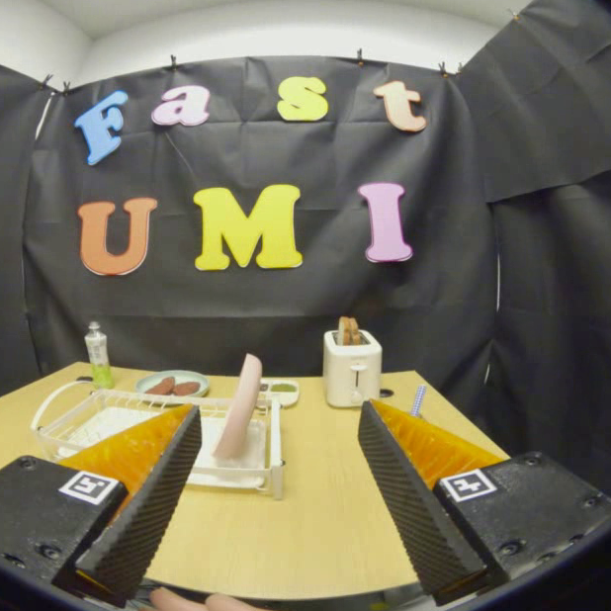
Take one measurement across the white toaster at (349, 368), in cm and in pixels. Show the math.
Physical span ≈ 13.1 cm
Edges: (323, 368), (381, 368)
Apparent span = 381 − 323 = 58 px
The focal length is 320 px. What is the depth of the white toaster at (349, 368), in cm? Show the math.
Distance from the camera = focal length × physical span / apparent span = 320 × 13.1 / 58 = 72.3 cm
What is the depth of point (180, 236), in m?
1.026
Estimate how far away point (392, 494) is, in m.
0.084
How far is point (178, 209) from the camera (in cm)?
102.3
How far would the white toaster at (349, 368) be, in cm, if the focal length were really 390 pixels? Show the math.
Distance from the camera = focal length × physical span / apparent span = 390 × 13.1 / 58 = 88.1 cm
